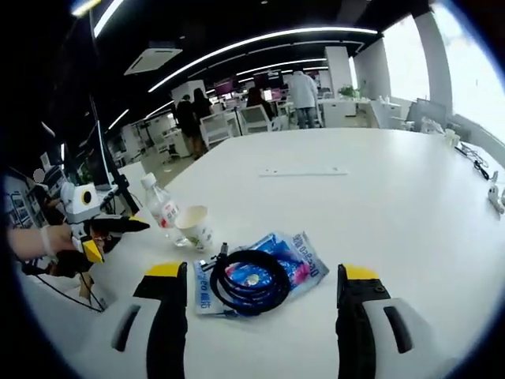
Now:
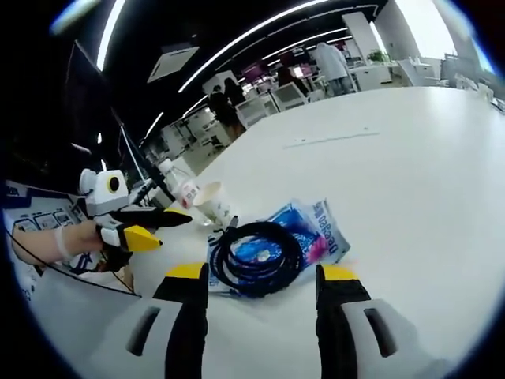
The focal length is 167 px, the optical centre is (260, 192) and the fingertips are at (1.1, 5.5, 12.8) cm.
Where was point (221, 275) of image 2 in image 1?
[217, 296]
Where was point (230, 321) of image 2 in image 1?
[226, 339]
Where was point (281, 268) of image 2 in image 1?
[272, 291]
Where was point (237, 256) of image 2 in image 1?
[232, 279]
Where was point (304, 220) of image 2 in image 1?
[290, 250]
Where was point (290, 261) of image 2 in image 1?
[278, 284]
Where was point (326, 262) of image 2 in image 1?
[309, 283]
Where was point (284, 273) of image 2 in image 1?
[274, 294]
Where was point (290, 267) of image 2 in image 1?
[279, 289]
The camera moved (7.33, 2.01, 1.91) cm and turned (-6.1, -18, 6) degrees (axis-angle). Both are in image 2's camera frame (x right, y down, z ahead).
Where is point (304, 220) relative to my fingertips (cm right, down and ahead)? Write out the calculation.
Match in image 1: (290, 250)
Lens distortion: small
Corrected for the turn = (290, 250) rotated by (6.1, 18, -6) degrees = (353, 230)
Disparity in x = 353 − 304 = 49 px
Pixels from centre = 353 − 260 = 93 px
Depth = (focal length × move right − pixels from centre × move ahead) / disparity = (167 × 7.33 − 93 × 1.91) / 49 = (1224.11 − 177.63) / 49 = 1046.48 / 49 = 21.4 cm
Right of the camera ≈ 5.9 cm
Down from the camera ≈ 3.8 cm
Offset = (right, down, depth) − fingertips = (5.9, 3.8, 21.4) − (1.1, 5.5, 12.8) = (4.8, -1.7, 8.6) cm
Between the fingers? no
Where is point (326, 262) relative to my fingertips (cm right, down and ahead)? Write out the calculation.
Match in image 1: (309, 283)
Lens distortion: too large to triangulate
Depth ≈ 17.2 cm
Right of the camera ≈ 7.7 cm
Down from the camera ≈ 8.2 cm
Offset = (right, down, depth) − fingertips = (7.7, 8.2, 17.2) − (1.1, 5.5, 12.8) = (6.6, 2.7, 4.4) cm
Between the fingers? no
